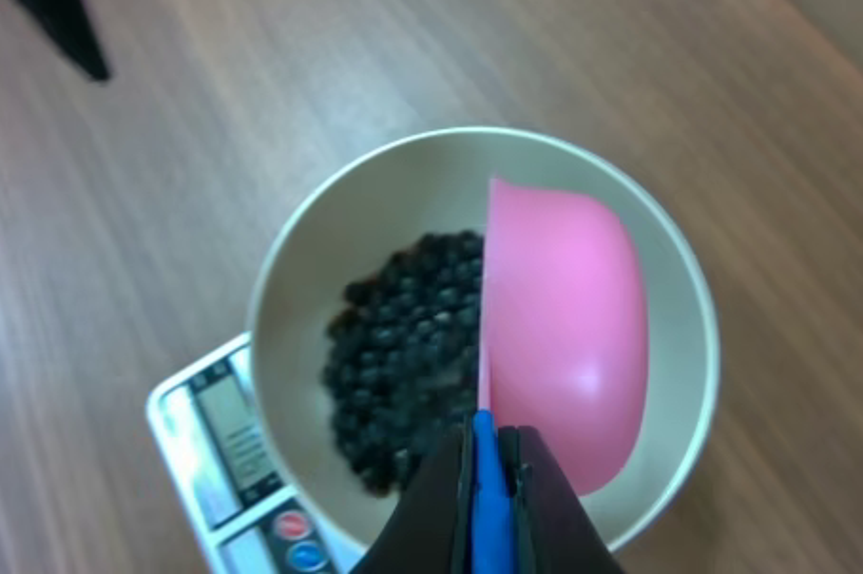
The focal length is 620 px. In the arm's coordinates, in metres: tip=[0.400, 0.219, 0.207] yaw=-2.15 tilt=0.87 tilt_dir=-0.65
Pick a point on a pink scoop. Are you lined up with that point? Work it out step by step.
Pink scoop: at (563, 291)
Spot straight below the gripper: (450, 500)
Offset right in the picture ≈ 0.016 m
Offset up in the picture ≈ 0.033 m
Picture right, in the arm's axes = (cos(yaw), sin(yaw)) = (cos(-2.15), sin(-2.15)) = (-0.547, -0.837)
Picture up, in the arm's axes = (-sin(yaw), cos(yaw)) = (0.837, -0.547)
Move = offset right × picture right + offset up × picture up = 0.016 × (-0.547, -0.837) + 0.033 × (0.837, -0.547) = (0.019, -0.031) m
Goal = tip + move = (0.400, 0.219) + (0.019, -0.031) = (0.419, 0.188) m
Length of the move = √(0.019² + (-0.031)²) = 0.036 m
Lined up (within 0.02 m)? 0.036 ≥ 0.02, so no
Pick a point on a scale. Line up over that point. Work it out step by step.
Scale: at (259, 535)
Spot straight below the gripper: (450, 500)
Offset right in the picture ≈ -0.083 m
Offset up in the picture ≈ -0.016 m
Picture right, in the arm's axes = (cos(yaw), sin(yaw)) = (cos(-2.15), sin(-2.15)) = (-0.547, -0.837)
Picture up, in the arm's axes = (-sin(yaw), cos(yaw)) = (0.837, -0.547)
Move = offset right × picture right + offset up × picture up = -0.083 × (-0.547, -0.837) + (-0.016) × (0.837, -0.547) = (0.032, 0.078) m
Goal = tip + move = (0.400, 0.219) + (0.032, 0.078) = (0.432, 0.297) m
Length of the move = √(0.032² + 0.078²) = 0.084 m
Already lined up (within 0.02 m)? 0.084 ≥ 0.02, so no
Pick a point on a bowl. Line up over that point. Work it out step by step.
Bowl: at (407, 192)
Spot straight below the gripper: (450, 500)
Offset right in the picture ≈ -0.026 m
Offset up in the picture ≈ 0.124 m
Picture right, in the arm's axes = (cos(yaw), sin(yaw)) = (cos(-2.15), sin(-2.15)) = (-0.547, -0.837)
Picture up, in the arm's axes = (-sin(yaw), cos(yaw)) = (0.837, -0.547)
Move = offset right × picture right + offset up × picture up = -0.026 × (-0.547, -0.837) + 0.124 × (0.837, -0.547) = (0.118, -0.046) m
Goal = tip + move = (0.400, 0.219) + (0.118, -0.046) = (0.518, 0.173) m
Length of the move = √(0.118² + (-0.046)²) = 0.127 m
Already lined up (within 0.02 m)? 0.127 ≥ 0.02, so no
